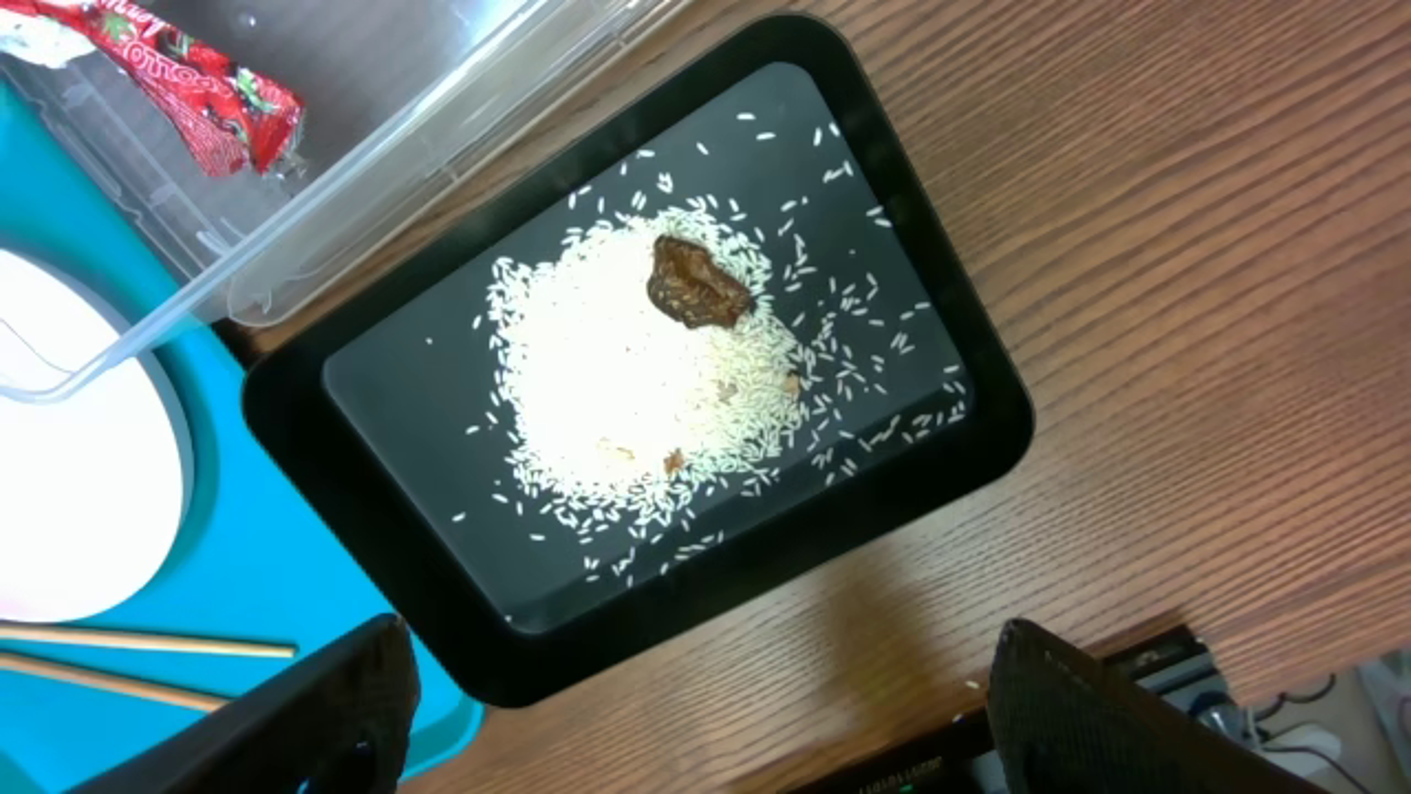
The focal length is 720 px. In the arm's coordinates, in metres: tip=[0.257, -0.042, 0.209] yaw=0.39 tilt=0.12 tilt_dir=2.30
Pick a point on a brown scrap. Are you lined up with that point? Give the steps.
Brown scrap: at (697, 294)
Where the gripper would land: (722, 324)
Error right in the image ~ -0.009 m
Error up in the image ~ 0.011 m
Image right, in the arm's axes = (cos(yaw), sin(yaw)) = (cos(0.39), sin(0.39)) = (0.925, 0.380)
Image up, in the arm's axes = (-sin(yaw), cos(yaw)) = (-0.380, 0.925)
Move = error right * image right + error up * image up = -0.009 * (0.925, 0.380) + 0.011 * (-0.380, 0.925) = (-0.013, 0.007) m
Target = tip + move = (0.257, -0.042) + (-0.013, 0.007) = (0.244, -0.035) m
Length of the move = sqrt((-0.013)**2 + 0.007**2) = 0.015 m
Lined up (within 0.02 m)? 0.015 < 0.02, so yes
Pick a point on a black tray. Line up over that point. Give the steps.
Black tray: at (364, 398)
Where the gripper would land: (722, 324)
Error right in the image ~ -0.161 m
Error up in the image ~ -0.041 m
Image right, in the arm's axes = (cos(yaw), sin(yaw)) = (cos(0.39), sin(0.39)) = (0.925, 0.380)
Image up, in the arm's axes = (-sin(yaw), cos(yaw)) = (-0.380, 0.925)
Move = error right * image right + error up * image up = -0.161 * (0.925, 0.380) + (-0.041) * (-0.380, 0.925) = (-0.133, -0.099) m
Target = tip + move = (0.257, -0.042) + (-0.133, -0.099) = (0.124, -0.141) m
Length of the move = sqrt((-0.133)**2 + (-0.099)**2) = 0.166 m
Already lined up (within 0.02 m)? 0.166 >= 0.02, so no
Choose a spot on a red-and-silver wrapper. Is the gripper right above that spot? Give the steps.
Red-and-silver wrapper: at (232, 111)
Where the gripper would land: (722, 324)
Error right in the image ~ -0.167 m
Error up in the image ~ 0.077 m
Image right, in the arm's axes = (cos(yaw), sin(yaw)) = (cos(0.39), sin(0.39)) = (0.925, 0.380)
Image up, in the arm's axes = (-sin(yaw), cos(yaw)) = (-0.380, 0.925)
Move = error right * image right + error up * image up = -0.167 * (0.925, 0.380) + 0.077 * (-0.380, 0.925) = (-0.184, 0.008) m
Target = tip + move = (0.257, -0.042) + (-0.184, 0.008) = (0.073, -0.034) m
Length of the move = sqrt((-0.184)**2 + 0.008**2) = 0.184 m
Lined up (within 0.02 m)? 0.184 >= 0.02, so no
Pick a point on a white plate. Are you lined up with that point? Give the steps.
White plate: at (95, 451)
Where the gripper would land: (722, 324)
Error right in the image ~ -0.294 m
Error up in the image ~ -0.069 m
Image right, in the arm's axes = (cos(yaw), sin(yaw)) = (cos(0.39), sin(0.39)) = (0.925, 0.380)
Image up, in the arm's axes = (-sin(yaw), cos(yaw)) = (-0.380, 0.925)
Move = error right * image right + error up * image up = -0.294 * (0.925, 0.380) + (-0.069) * (-0.380, 0.925) = (-0.246, -0.176) m
Target = tip + move = (0.257, -0.042) + (-0.246, -0.176) = (0.011, -0.218) m
Length of the move = sqrt((-0.246)**2 + (-0.176)**2) = 0.302 m
Lined up (within 0.02 m)? 0.302 >= 0.02, so no
